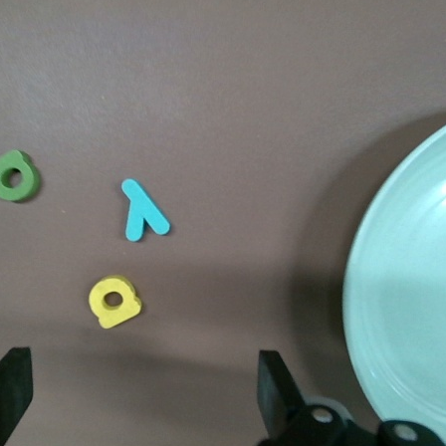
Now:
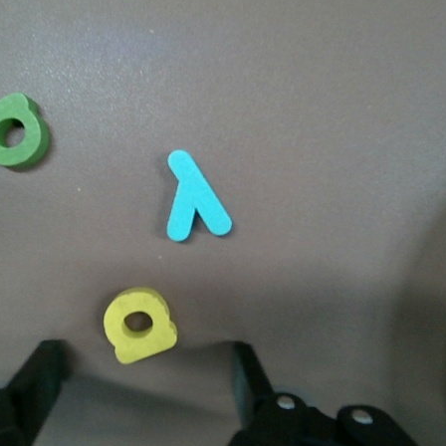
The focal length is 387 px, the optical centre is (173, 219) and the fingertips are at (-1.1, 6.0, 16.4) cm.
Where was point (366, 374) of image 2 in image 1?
[275, 322]
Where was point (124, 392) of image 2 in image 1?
[109, 348]
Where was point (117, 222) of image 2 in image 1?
[92, 231]
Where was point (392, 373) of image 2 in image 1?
[293, 320]
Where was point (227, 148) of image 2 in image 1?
[163, 174]
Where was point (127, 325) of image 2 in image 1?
[105, 301]
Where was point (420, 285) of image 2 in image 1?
[305, 257]
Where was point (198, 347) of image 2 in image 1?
[157, 312]
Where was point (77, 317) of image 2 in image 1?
[71, 299]
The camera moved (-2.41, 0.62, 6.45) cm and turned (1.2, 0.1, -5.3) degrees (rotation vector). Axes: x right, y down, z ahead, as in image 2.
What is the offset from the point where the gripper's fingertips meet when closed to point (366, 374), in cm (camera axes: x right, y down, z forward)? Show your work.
Same point in image 1: (275, 322)
Lens distortion: small
Corrected for the turn = (275, 322) rotated by (-1.2, -0.1, 5.3) degrees = (265, 340)
Parallax in x = 265 - 366 = -101 px
Pixels from centre = 265 - 173 = 92 px
Depth = (focal length * move right - pixels from centre * move ahead) / parallax = (387 * (-2.41) - 92 * 6.45) / (-101) = (-932.67 - 593.4) / (-101) = -1526.07 / (-101) = 15.1 cm
Right of the camera = (x - centre x) * depth / focal length = (366 - 173) * 15.1 / 387 = 7.5 cm
Down from the camera = (y - centre y) * depth / focal length = (374 - 219) * 15.1 / 387 = 6.0 cm
From the fingertips = (right, down, depth) - fingertips = (7.5, 6.0, 15.1) - (-1.1, 6.0, 16.4) = (8.6, 0.0, -1.3) cm
Is that point where the fingertips would close? no
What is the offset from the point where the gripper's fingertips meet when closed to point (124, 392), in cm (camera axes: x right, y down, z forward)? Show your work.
Same point in image 1: (109, 348)
Lens distortion: small
Corrected for the turn = (109, 348) rotated by (-1.2, -0.1, 5.3) degrees = (96, 351)
Parallax in y = 351 - 392 = -41 px
Pixels from centre = 351 - 219 = 132 px
Depth = (focal length * move down - pixels from centre * move ahead) / parallax = (387 * 0.62 - 132 * 6.45) / (-41) = (239.94 - 851.4) / (-41) = -611.46 / (-41) = 14.9 cm
Right of the camera = (x - centre x) * depth / focal length = (124 - 173) * 14.9 / 387 = -1.9 cm
Down from the camera = (y - centre y) * depth / focal length = (392 - 219) * 14.9 / 387 = 6.7 cm
From the fingertips = (right, down, depth) - fingertips = (-1.9, 6.7, 14.9) - (-1.1, 6.0, 16.4) = (-0.8, 0.7, -1.5) cm
Is that point where the fingertips would close? yes
